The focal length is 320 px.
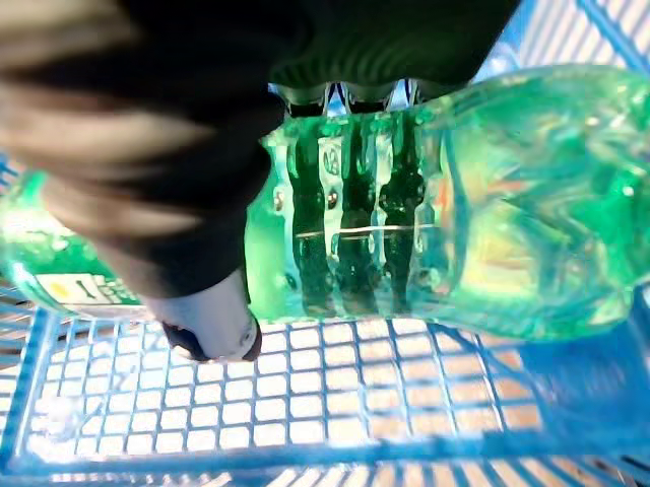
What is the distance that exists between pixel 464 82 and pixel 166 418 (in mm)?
257

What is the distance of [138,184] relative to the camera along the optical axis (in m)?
0.051

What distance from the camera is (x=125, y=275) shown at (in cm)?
6.9

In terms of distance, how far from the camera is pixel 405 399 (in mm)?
194

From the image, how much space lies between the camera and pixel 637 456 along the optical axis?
0.485 ft

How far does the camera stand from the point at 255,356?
11.0 cm

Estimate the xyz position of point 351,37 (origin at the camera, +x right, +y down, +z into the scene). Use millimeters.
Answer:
(8, -42, 61)

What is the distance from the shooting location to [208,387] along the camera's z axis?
0.231 meters

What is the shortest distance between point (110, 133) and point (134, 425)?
250 mm

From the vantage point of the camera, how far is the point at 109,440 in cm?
23.0

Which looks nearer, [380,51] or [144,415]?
[380,51]

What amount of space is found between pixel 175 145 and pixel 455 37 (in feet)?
0.194

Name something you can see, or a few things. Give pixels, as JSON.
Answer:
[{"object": "clear green plastic bottle", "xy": [488, 202]}]

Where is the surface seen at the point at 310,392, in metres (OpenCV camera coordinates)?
(0.000, 0.088, 0.212)

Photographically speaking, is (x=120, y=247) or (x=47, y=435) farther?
(x=47, y=435)

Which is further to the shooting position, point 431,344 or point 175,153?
point 431,344

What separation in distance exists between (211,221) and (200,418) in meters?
0.207

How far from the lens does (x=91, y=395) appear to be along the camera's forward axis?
0.250 meters
